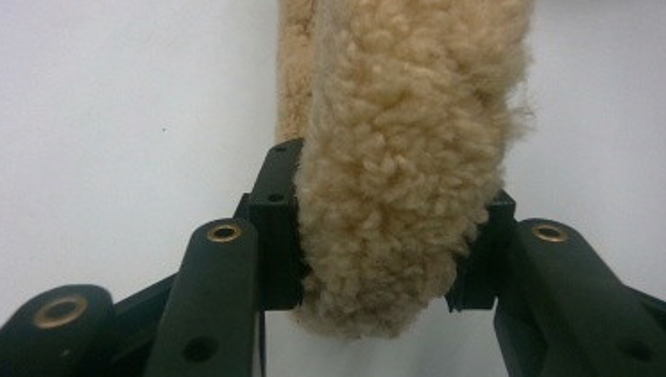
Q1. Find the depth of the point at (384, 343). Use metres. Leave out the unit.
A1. 0.131

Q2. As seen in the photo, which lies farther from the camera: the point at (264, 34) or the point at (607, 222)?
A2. point at (264, 34)

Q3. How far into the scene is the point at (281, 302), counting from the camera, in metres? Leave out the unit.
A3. 0.088

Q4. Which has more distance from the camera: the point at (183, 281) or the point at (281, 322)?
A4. point at (281, 322)

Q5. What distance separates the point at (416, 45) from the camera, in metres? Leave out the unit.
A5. 0.071

